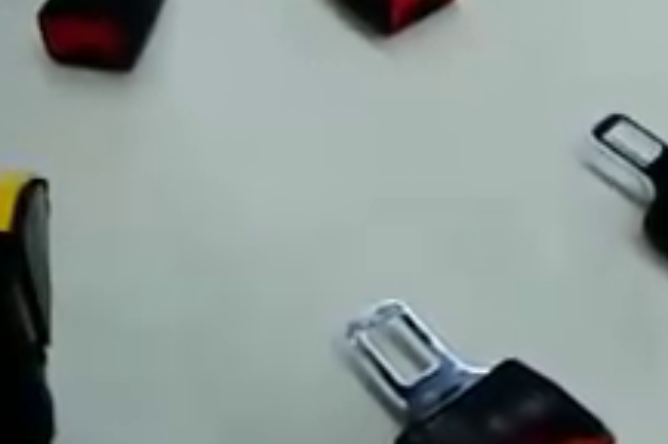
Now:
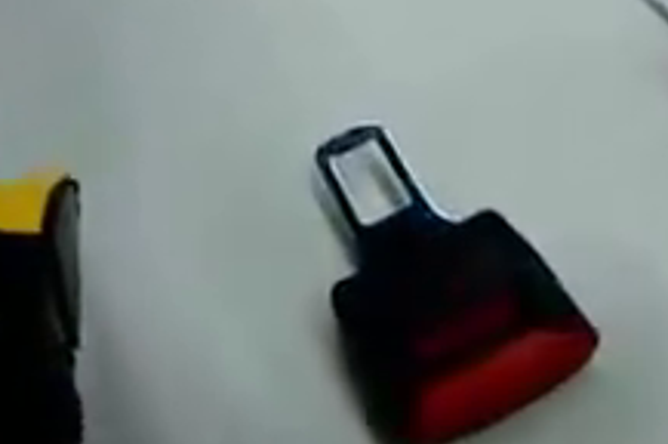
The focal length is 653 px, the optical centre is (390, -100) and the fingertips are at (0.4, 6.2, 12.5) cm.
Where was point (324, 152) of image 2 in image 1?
[355, 329]
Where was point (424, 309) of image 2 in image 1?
[479, 438]
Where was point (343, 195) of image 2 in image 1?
[379, 365]
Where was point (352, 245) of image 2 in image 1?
[396, 405]
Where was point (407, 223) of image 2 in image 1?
[442, 380]
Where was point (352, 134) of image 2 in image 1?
[377, 313]
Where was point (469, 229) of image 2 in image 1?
[496, 376]
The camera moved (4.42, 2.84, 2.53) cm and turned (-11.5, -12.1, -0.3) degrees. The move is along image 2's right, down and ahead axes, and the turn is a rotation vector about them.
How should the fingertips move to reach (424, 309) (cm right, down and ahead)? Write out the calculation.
Match in image 1: (479, 438)
Lens distortion: too large to triangulate
Estimated depth ≈ 11.5 cm
Right of the camera ≈ 0.7 cm
Down from the camera ≈ 8.4 cm
From the fingertips = (right, down, depth) − fingertips = (0.7, 8.4, 11.5) − (0.4, 6.2, 12.5) = (0.3, 2.2, -1.0) cm
Between the fingers? no
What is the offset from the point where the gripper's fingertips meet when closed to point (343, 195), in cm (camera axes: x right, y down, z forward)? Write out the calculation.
Match in image 1: (379, 365)
Lens distortion: noticeable, but triangulation still works here
With the camera's turn undone = (379, 365) rotated by (11.5, 12.1, 0.3) degrees = (511, 196)
Disparity in x = 511 − 343 = 168 px
Pixels from centre = 511 − 390 = 121 px
Depth = (focal length × move right − pixels from centre × move ahead) / disparity = (653 × 4.42 − 121 × 2.53) / 168 = (2886.26 − 306.13) / 168 = 2580.13 / 168 = 15.4 cm
Right of the camera ≈ -1.2 cm
Down from the camera ≈ 7.5 cm
From the fingertips = (right, down, depth) − fingertips = (-1.2, 7.5, 15.4) − (0.4, 6.2, 12.5) = (-1.6, 1.3, 2.9) cm
Between the fingers? no
